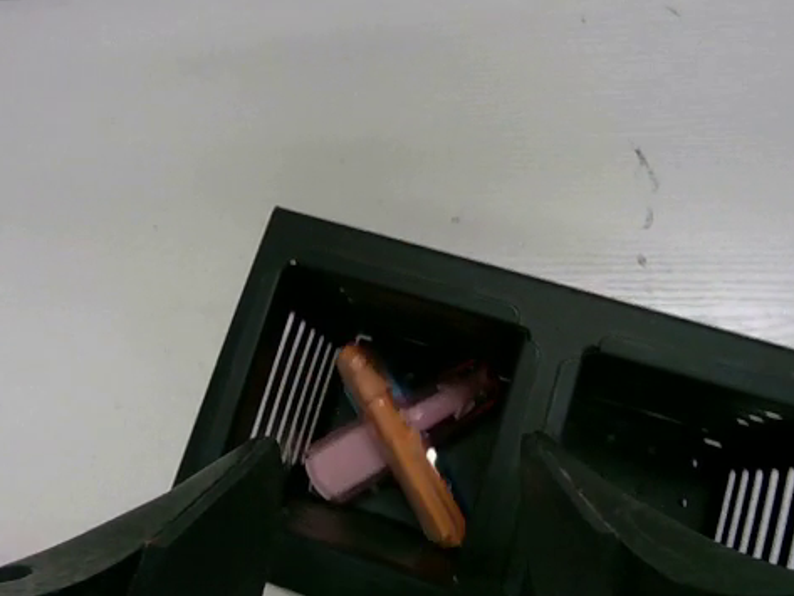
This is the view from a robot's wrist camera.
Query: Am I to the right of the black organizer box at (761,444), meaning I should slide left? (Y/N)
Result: N
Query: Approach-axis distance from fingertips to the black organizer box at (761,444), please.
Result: 4.8 cm ahead.
